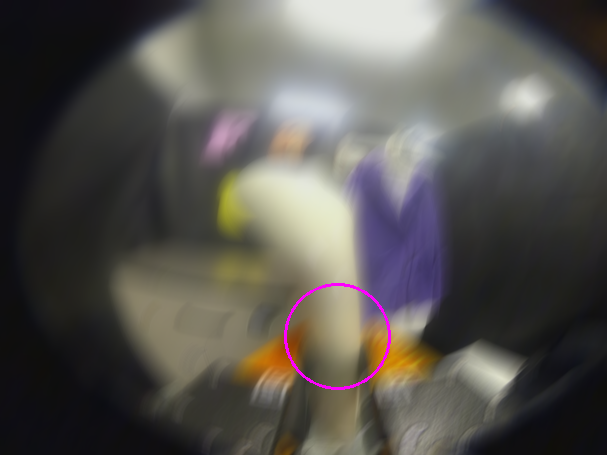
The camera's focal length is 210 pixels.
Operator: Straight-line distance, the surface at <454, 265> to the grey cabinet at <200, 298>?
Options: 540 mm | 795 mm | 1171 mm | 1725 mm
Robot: 1171 mm
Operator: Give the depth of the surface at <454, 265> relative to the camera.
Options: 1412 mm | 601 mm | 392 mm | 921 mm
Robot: 921 mm
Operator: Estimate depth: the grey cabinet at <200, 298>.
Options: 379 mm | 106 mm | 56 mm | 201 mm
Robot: 379 mm
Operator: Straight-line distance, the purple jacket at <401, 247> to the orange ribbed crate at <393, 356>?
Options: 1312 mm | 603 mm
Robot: 603 mm
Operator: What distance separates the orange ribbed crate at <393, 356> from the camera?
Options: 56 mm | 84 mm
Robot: 84 mm
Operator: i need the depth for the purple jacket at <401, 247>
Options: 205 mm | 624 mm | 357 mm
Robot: 624 mm
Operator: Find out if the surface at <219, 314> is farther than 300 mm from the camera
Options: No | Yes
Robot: Yes
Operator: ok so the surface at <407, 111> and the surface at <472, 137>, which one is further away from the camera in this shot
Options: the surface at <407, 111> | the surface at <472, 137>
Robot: the surface at <407, 111>
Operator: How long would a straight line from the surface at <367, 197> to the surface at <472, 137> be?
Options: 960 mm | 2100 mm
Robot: 960 mm
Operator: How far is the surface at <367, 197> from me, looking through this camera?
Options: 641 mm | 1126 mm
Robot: 641 mm
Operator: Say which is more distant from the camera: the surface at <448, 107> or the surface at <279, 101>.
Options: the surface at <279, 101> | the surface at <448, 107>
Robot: the surface at <279, 101>
